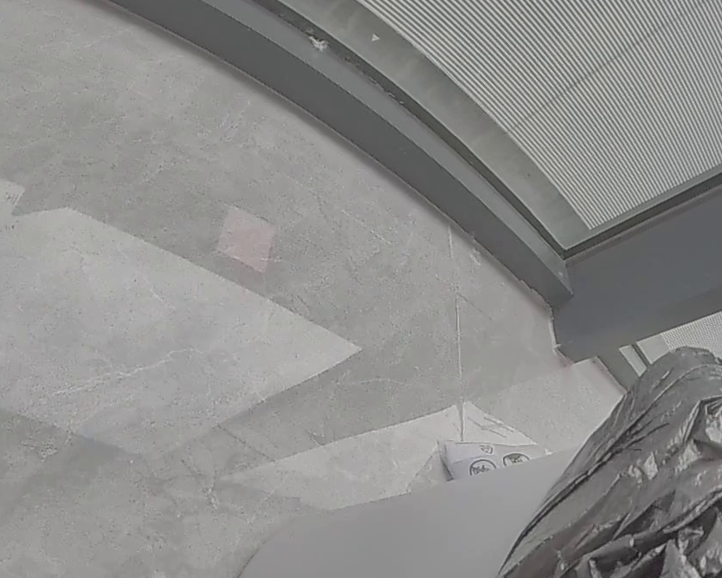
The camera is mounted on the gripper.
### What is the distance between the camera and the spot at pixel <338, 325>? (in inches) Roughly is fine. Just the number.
15

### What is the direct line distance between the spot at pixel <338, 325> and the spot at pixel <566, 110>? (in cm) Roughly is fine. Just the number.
43

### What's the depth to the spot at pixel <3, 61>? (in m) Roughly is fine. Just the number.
0.27

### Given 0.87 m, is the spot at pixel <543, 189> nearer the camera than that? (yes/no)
yes

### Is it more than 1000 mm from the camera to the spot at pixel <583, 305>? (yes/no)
no

